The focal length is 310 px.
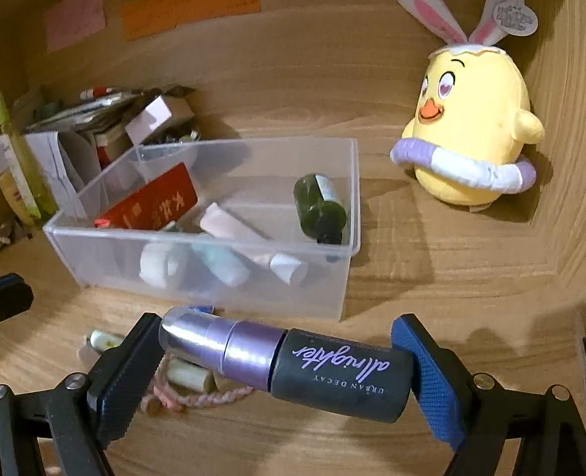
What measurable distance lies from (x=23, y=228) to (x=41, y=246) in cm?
9.0

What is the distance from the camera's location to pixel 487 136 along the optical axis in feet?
0.733

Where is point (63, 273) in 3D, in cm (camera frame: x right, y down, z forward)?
(-25.7, 4.0, 27.2)

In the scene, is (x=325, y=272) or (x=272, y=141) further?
(x=272, y=141)

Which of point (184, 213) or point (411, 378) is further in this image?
point (184, 213)

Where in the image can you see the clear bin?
(204, 245)

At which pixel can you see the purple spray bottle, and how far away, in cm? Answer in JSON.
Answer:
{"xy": [283, 361], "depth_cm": 8.9}

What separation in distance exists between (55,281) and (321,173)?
31.6 centimetres

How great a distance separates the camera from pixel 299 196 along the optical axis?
28.3cm

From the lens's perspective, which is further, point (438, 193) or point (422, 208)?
point (422, 208)

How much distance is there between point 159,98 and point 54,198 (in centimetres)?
21.9

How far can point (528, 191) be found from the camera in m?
0.270

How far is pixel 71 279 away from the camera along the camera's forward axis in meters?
0.263

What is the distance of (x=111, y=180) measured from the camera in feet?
0.929

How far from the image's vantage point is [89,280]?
0.247 m

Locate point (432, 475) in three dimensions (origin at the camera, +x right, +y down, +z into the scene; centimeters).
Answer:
(8.1, 13.3, 12.0)

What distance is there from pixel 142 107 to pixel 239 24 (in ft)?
0.546

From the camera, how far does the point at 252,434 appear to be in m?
0.152

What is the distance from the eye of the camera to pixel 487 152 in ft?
0.745
